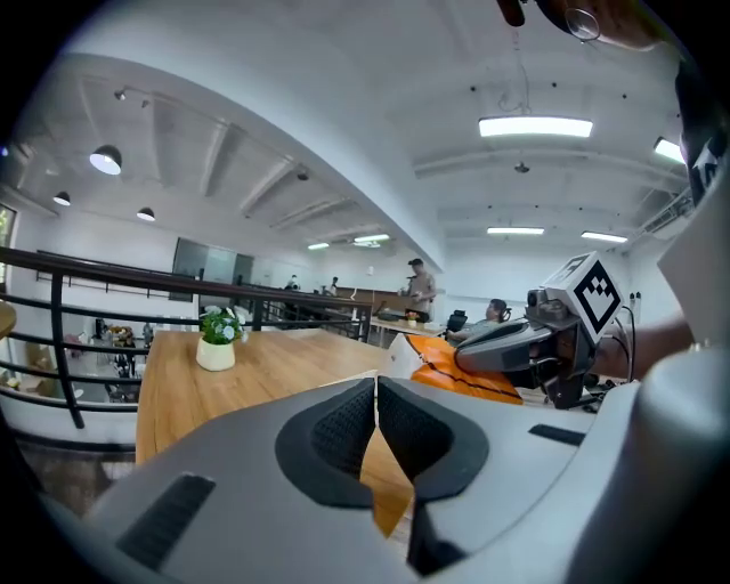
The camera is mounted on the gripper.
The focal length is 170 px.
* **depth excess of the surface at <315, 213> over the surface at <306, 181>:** 1.34 m
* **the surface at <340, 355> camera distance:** 0.77 m
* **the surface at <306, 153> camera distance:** 1.20 m
